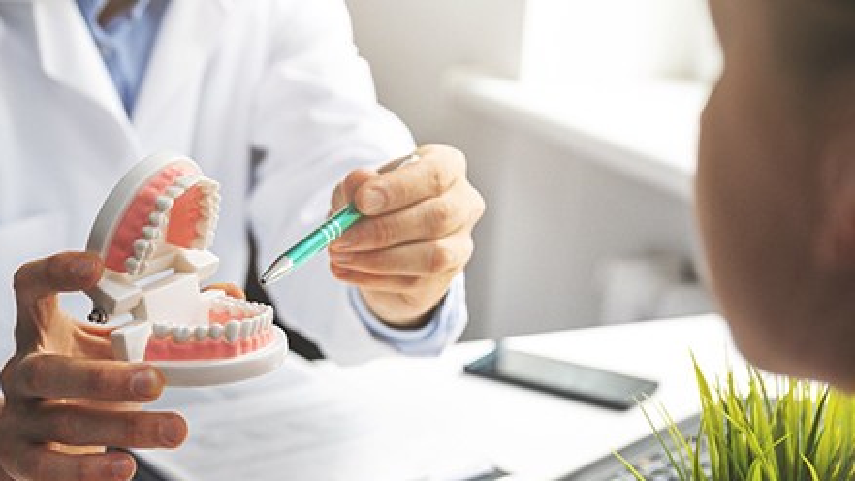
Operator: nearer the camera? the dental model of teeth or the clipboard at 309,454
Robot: The dental model of teeth
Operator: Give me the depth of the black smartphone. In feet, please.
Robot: Approx. 5.6 feet
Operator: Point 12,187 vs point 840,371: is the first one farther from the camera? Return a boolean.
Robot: True
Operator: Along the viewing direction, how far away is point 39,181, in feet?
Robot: Approx. 5.8 feet
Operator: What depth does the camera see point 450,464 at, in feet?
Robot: Approx. 5.0 feet
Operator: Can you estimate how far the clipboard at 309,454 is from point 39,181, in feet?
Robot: Approx. 1.2 feet
